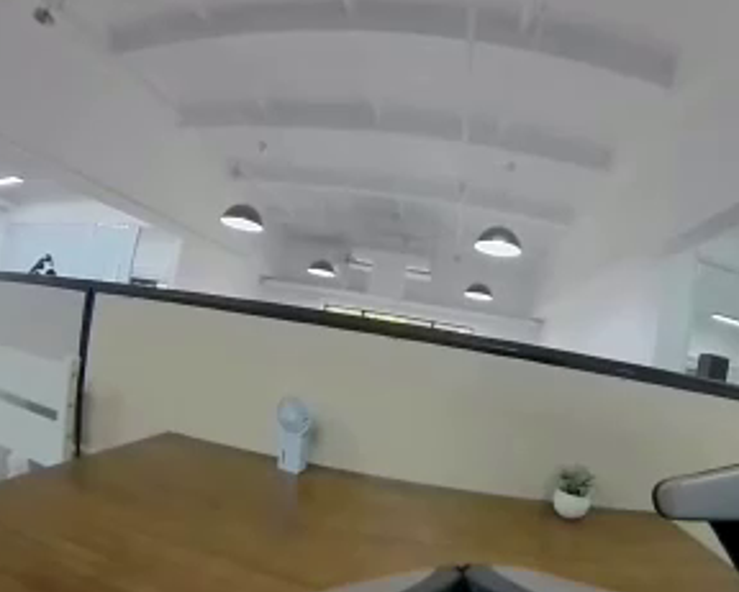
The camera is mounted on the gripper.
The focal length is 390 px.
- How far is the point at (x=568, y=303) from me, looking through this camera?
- Roughly 484.8 centimeters
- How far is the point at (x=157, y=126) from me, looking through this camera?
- Roughly 440.8 centimeters
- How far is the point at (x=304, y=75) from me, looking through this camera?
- Roughly 391.2 centimeters
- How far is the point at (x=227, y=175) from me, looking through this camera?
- Roughly 567.8 centimeters
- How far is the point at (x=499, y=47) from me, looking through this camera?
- Roughly 304.2 centimeters
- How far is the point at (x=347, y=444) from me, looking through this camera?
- Roughly 66.5 centimeters
